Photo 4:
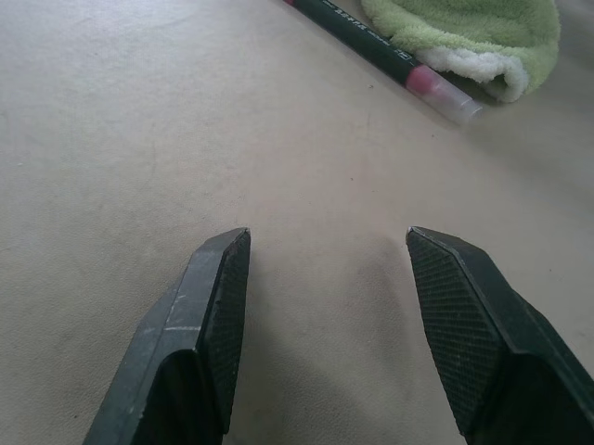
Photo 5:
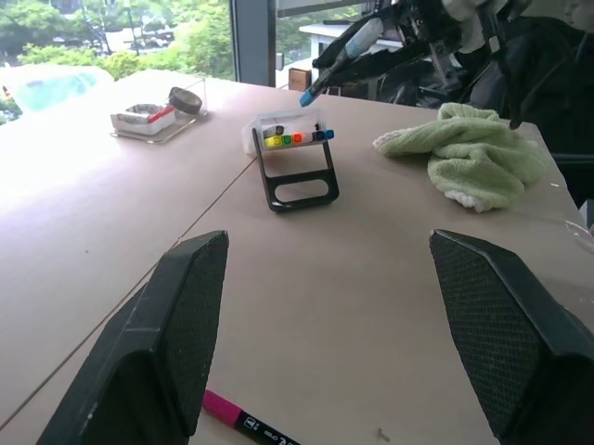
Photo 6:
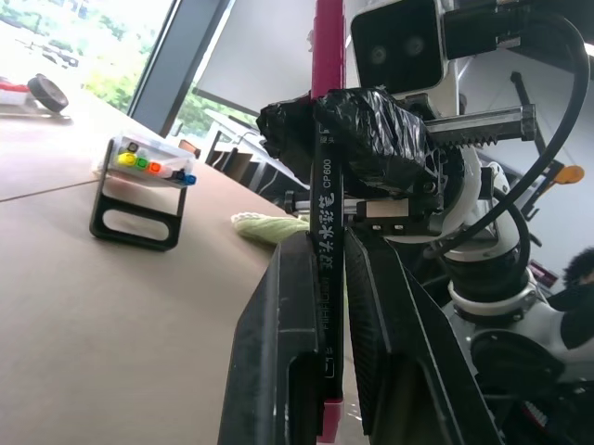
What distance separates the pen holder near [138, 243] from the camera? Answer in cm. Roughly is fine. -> Roughly 33 centimetres.
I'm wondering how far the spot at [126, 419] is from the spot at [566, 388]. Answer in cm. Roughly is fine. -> Roughly 29 centimetres.
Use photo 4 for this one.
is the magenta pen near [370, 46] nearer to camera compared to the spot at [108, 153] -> No.
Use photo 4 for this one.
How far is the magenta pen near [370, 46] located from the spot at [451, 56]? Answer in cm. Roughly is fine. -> Roughly 3 centimetres.
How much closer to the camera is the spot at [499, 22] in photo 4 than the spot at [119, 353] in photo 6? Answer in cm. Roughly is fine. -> 5 centimetres.
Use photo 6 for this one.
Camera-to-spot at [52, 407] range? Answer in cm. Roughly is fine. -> Roughly 18 centimetres.
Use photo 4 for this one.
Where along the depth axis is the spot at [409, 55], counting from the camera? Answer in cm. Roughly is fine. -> Roughly 16 centimetres.
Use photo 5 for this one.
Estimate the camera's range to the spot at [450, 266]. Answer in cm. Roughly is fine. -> Roughly 9 centimetres.
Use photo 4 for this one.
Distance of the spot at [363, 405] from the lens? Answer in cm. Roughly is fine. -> Roughly 9 centimetres.
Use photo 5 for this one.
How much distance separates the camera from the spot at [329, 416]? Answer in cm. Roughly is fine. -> Roughly 22 centimetres.
